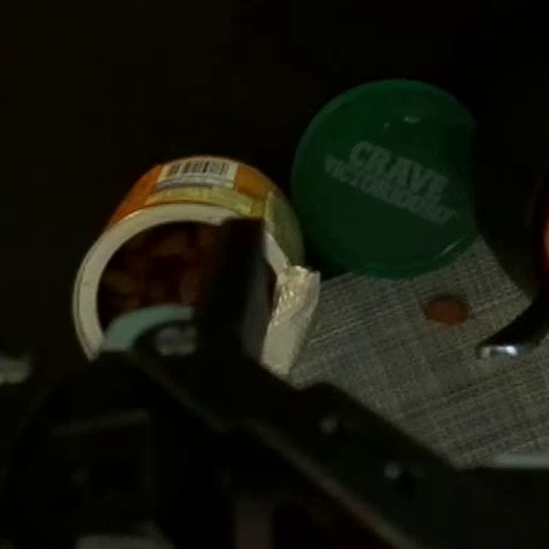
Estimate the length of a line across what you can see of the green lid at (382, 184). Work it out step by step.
Real size ≈ 8.9 cm
Edge pixels: (381, 82), (384, 276)
Apparent size = √((384 − 381)² + (276 − 82)²) = 194 px
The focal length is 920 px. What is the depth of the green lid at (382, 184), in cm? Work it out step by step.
Depth = focal length × real size / apparent size = 920 × 8.9 / 194 = 42.2 cm
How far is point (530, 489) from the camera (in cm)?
9.2
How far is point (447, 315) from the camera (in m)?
0.434
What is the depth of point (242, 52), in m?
0.390
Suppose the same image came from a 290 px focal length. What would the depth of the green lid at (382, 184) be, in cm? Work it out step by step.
Depth = focal length × real size / apparent size = 290 × 8.9 / 194 = 13.3 cm
